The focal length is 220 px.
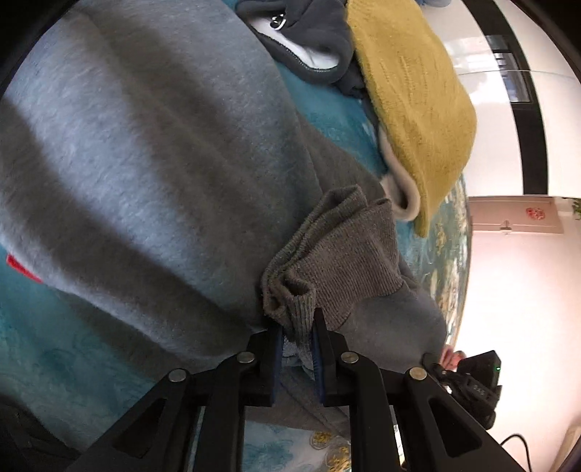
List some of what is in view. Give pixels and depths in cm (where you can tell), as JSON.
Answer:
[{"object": "teal patterned rug", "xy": [55, 363]}, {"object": "mustard yellow garment", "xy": [414, 91], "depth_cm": 17.5}, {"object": "grey sweatshirt", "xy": [153, 153], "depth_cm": 7.7}, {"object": "dark grey zip jacket", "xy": [312, 40]}, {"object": "red tag", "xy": [20, 268]}]

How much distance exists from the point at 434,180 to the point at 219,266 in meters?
0.28

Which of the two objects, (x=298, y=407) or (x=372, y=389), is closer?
(x=372, y=389)

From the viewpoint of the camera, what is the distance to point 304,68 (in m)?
0.15

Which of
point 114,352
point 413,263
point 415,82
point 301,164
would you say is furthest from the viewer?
point 413,263

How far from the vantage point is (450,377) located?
190mm

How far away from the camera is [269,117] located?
11.4 cm

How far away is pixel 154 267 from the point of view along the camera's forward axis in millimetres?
93

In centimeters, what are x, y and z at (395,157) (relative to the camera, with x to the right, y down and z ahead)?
(11.7, -11.0, 22.0)

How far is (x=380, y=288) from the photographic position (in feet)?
0.47

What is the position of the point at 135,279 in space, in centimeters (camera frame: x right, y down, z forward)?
(-7.7, 1.2, 8.9)

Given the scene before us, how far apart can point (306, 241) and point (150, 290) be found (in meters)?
0.09

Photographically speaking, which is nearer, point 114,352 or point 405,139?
point 114,352

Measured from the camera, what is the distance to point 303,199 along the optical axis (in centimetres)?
13.2

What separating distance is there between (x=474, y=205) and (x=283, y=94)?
3017 millimetres

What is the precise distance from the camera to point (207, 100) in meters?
0.10

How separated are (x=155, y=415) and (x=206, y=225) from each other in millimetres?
81

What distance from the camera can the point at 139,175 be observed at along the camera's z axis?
0.252 ft
